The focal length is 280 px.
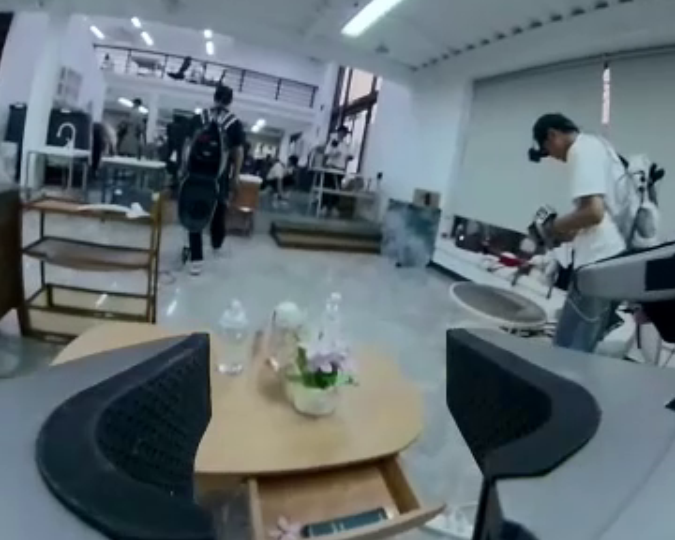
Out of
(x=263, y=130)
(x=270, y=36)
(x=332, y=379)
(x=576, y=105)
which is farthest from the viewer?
(x=263, y=130)

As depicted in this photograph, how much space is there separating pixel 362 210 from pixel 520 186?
111.40 inches

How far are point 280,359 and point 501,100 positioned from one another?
11.706 ft

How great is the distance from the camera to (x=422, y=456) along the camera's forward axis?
108.9 centimetres

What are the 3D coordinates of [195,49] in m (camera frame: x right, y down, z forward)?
(-2.452, -3.614, 3.543)

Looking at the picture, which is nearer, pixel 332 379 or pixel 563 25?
pixel 332 379

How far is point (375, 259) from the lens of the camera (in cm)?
364.8

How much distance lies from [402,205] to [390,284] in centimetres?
109.7

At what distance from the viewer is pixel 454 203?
137.56 inches

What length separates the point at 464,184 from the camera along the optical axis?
333.6 cm

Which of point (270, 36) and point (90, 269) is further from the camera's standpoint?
point (270, 36)

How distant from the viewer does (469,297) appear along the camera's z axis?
164.2 centimetres

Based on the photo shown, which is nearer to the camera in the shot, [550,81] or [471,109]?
[550,81]

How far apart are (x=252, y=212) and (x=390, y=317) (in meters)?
2.211

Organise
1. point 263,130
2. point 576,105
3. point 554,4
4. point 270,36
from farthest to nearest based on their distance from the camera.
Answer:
point 263,130, point 270,36, point 576,105, point 554,4

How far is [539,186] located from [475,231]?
0.932 meters

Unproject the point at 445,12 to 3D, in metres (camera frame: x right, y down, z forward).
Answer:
(1.129, -2.488, 1.986)

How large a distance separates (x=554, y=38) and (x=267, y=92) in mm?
4249

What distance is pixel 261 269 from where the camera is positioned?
2656mm

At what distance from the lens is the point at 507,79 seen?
256.1 centimetres

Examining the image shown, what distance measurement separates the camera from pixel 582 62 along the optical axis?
1774mm

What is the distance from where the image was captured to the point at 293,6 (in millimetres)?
2260

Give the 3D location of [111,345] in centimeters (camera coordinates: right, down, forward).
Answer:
(-62.8, 24.7, 69.5)
